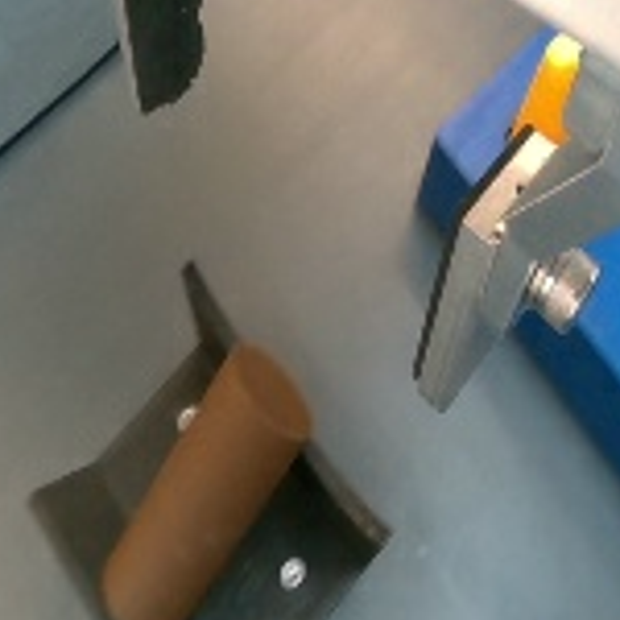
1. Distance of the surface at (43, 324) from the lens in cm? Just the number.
34.2
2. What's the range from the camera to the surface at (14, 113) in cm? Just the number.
36.8
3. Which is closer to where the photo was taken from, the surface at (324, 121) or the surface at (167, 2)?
surface at (167, 2)
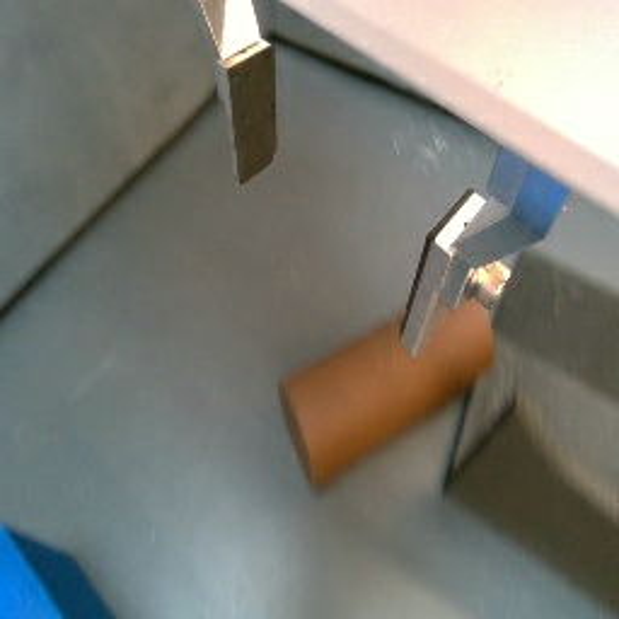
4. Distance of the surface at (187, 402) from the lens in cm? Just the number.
20.3
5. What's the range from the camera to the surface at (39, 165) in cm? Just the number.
23.3
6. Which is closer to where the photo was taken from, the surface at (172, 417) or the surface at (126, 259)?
surface at (172, 417)
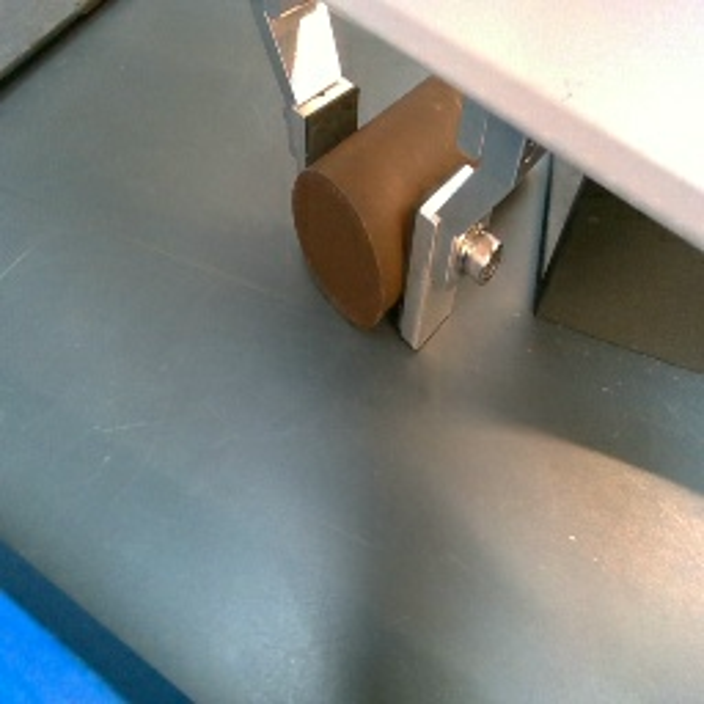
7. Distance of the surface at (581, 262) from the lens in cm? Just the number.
12.6
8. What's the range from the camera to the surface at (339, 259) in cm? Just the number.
13.7
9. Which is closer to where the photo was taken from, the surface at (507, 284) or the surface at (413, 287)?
surface at (413, 287)
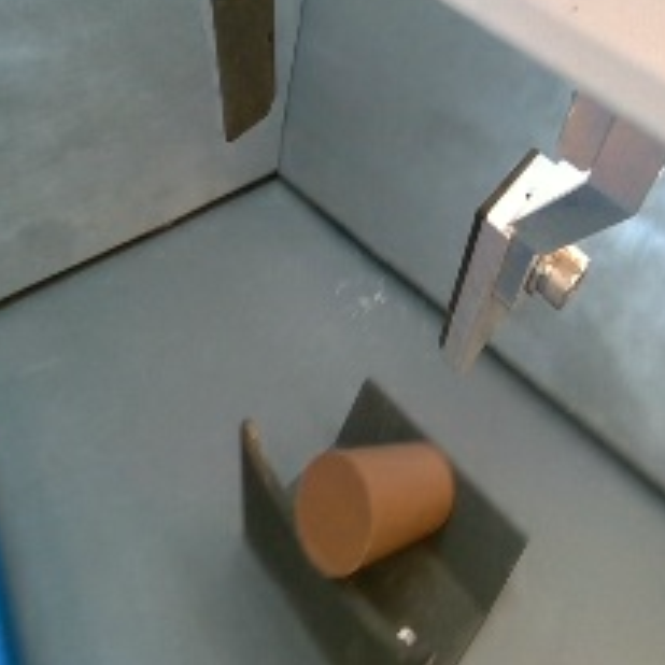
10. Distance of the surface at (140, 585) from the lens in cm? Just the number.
27.8
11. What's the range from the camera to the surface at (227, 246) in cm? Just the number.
47.3
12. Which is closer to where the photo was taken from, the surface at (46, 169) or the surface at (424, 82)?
surface at (46, 169)
